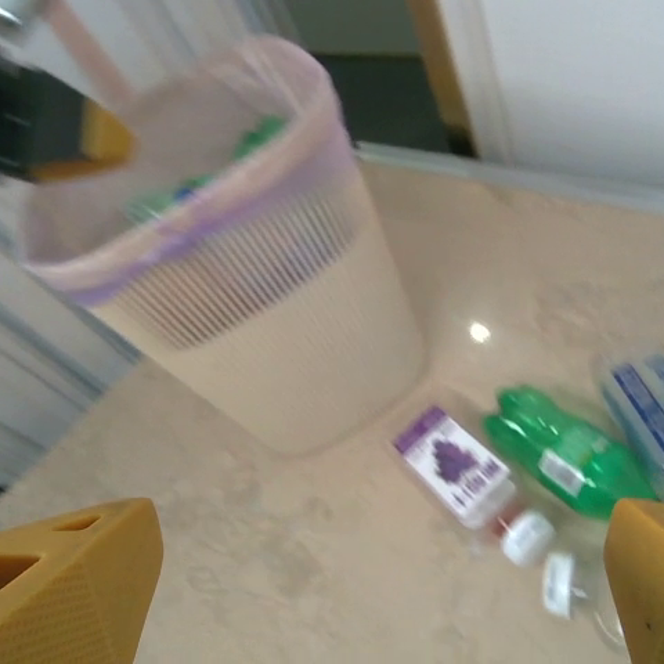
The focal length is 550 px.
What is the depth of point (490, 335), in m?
0.563
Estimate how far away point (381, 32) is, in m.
2.780
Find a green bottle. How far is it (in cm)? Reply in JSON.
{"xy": [580, 464], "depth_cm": 38.5}
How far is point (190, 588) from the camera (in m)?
0.504
